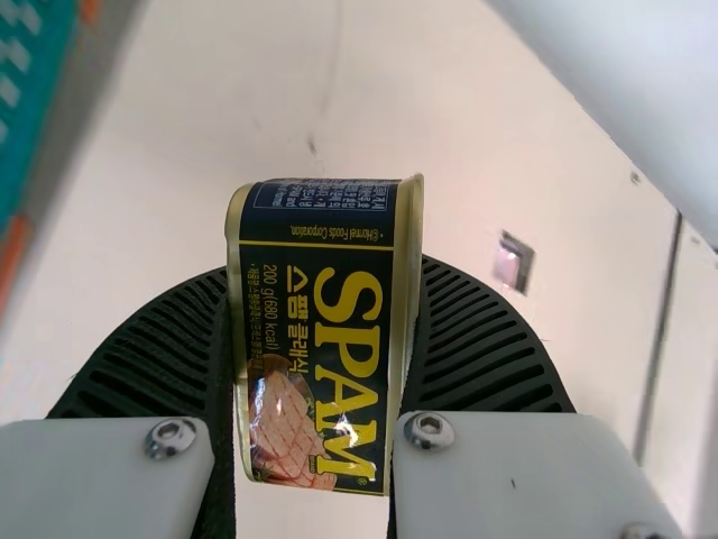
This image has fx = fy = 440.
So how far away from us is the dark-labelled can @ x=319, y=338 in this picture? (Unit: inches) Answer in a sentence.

Relative to the camera, the dark-labelled can @ x=319, y=338 sits at a depth of 4.3 in.

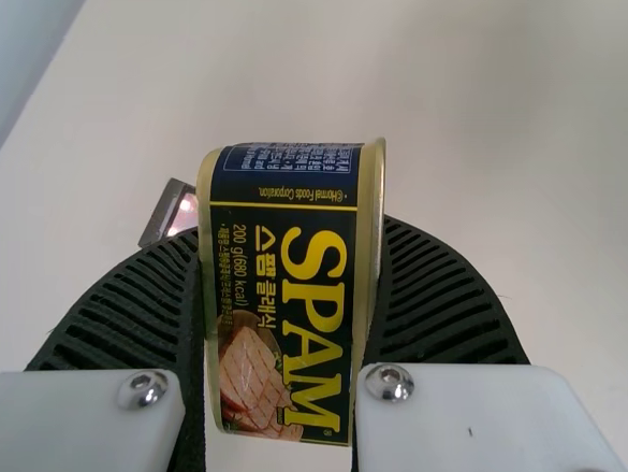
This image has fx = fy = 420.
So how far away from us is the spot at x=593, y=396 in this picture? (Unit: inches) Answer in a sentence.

Relative to the camera, the spot at x=593, y=396 sits at a depth of 9.5 in.

